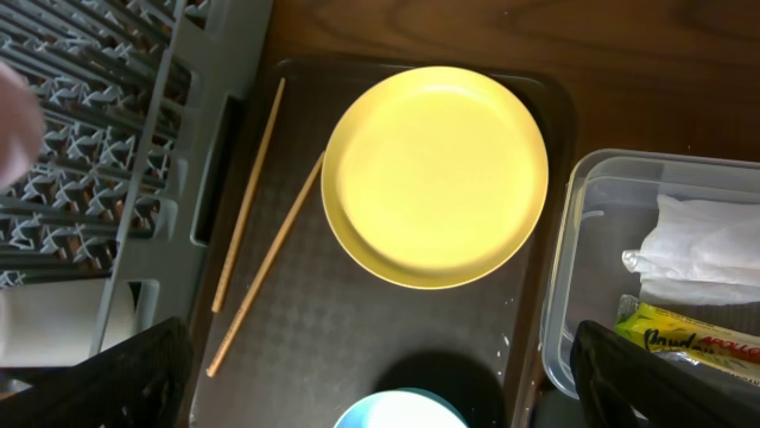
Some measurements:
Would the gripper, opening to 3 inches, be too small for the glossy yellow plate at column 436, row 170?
Yes.

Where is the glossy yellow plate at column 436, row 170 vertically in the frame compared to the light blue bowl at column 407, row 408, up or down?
Up.

